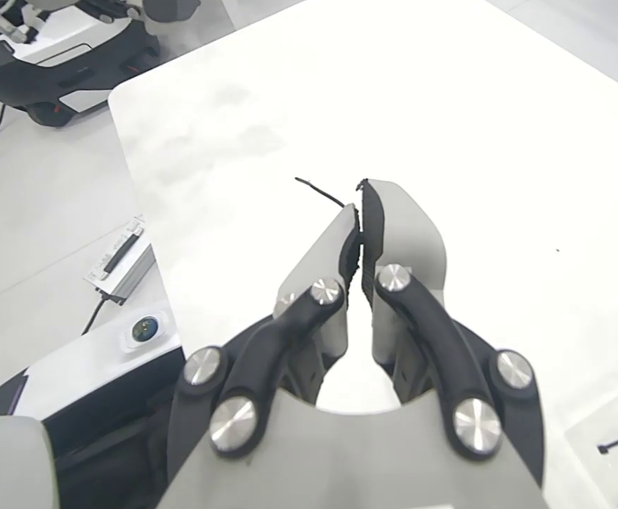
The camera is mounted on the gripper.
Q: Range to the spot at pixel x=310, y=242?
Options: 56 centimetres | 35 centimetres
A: 35 centimetres
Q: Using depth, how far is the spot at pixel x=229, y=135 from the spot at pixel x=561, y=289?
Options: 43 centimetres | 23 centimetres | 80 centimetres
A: 43 centimetres
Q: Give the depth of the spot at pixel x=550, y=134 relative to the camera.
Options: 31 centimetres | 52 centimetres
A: 31 centimetres
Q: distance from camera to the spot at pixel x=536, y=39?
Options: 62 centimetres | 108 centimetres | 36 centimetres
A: 36 centimetres
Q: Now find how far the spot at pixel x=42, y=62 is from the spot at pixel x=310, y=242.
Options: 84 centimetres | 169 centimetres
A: 169 centimetres
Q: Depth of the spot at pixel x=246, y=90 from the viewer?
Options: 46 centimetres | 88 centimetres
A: 46 centimetres
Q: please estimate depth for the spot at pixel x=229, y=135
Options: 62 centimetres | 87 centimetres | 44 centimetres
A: 44 centimetres
